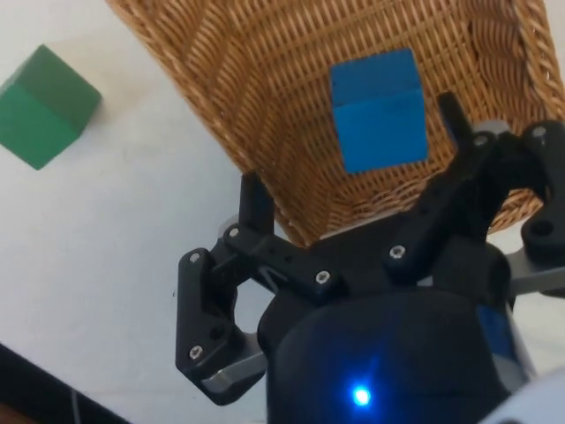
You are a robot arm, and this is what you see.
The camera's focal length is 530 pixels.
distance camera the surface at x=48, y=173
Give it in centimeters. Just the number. 43.5
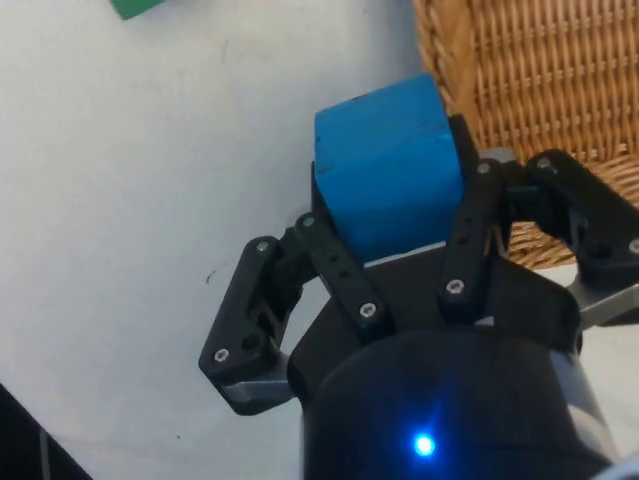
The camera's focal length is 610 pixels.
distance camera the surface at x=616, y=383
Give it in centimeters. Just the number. 50.7
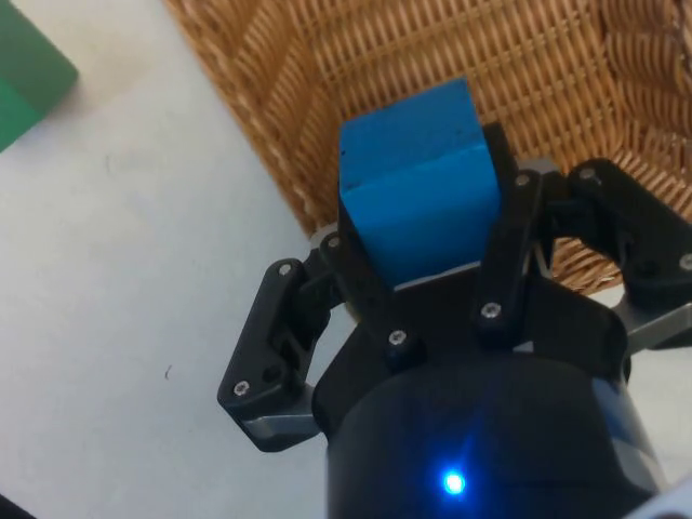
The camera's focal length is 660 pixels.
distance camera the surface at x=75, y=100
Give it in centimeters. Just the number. 34.3
